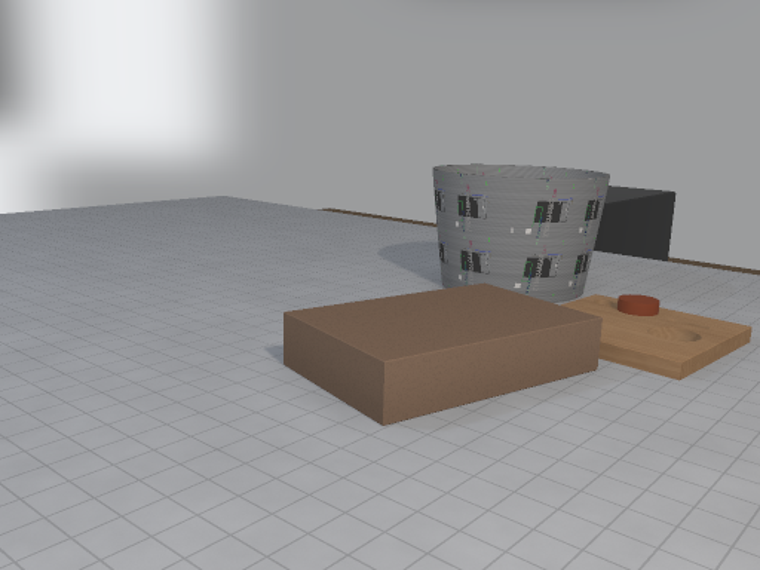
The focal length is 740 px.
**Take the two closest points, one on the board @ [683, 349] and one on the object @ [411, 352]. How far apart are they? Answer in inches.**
0.4

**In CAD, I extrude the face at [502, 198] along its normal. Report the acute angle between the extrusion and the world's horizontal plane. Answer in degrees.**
7

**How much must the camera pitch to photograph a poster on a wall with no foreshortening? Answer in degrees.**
13

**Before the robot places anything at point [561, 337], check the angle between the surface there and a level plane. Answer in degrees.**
90

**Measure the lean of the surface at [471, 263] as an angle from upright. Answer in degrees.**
8

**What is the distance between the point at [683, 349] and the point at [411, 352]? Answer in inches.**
10.9

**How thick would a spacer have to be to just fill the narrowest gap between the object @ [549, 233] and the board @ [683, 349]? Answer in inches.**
1.4

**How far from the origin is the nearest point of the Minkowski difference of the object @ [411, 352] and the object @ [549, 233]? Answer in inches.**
4.3

